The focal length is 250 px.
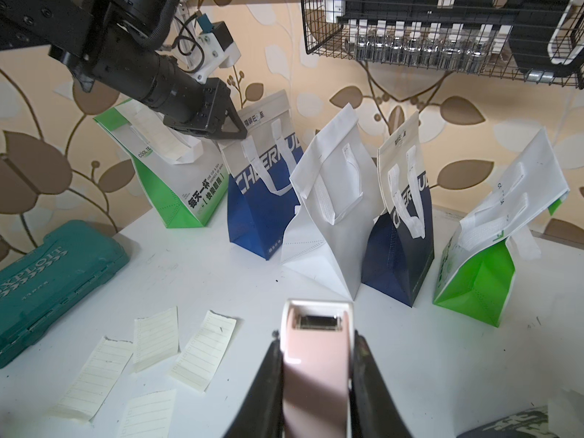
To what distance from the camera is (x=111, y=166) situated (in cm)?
68.1

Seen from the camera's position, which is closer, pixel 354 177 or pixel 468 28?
pixel 468 28

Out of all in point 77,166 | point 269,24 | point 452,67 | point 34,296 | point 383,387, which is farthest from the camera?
point 77,166

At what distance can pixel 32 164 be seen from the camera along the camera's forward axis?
0.555 m

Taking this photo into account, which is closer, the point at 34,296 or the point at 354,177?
the point at 354,177

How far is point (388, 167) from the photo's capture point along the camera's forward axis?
0.309 m

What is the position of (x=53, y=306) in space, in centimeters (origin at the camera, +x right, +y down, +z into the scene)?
(-43.8, 15.0, 49.8)

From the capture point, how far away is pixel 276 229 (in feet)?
1.733

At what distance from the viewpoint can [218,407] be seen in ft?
1.214

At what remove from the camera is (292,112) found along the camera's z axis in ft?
2.218

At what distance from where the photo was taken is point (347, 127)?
43.1 centimetres

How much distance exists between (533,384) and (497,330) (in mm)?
74

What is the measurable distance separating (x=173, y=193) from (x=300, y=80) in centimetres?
39.9

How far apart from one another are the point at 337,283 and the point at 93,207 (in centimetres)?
64.8

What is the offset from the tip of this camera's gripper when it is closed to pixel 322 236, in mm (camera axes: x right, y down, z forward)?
(39, -25, 268)

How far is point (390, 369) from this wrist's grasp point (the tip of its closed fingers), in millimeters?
346

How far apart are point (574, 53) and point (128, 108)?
694mm

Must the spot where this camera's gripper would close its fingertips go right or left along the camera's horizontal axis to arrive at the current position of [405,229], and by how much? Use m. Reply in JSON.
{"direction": "right", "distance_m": 0.160}

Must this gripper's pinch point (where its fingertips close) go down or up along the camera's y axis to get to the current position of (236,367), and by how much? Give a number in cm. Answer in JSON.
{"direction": "down", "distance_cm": 17.1}

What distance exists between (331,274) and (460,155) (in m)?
0.376

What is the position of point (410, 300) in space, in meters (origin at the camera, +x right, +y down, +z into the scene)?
(0.205, 0.130, 0.407)

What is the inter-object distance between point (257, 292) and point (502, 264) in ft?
1.339

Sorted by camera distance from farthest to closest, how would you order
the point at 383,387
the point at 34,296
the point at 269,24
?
the point at 269,24
the point at 34,296
the point at 383,387

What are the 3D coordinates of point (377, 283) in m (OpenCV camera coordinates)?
(0.156, 0.108, 0.435)

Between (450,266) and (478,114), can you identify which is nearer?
(450,266)

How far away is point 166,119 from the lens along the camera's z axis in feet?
1.185

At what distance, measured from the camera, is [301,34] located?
54.5 cm
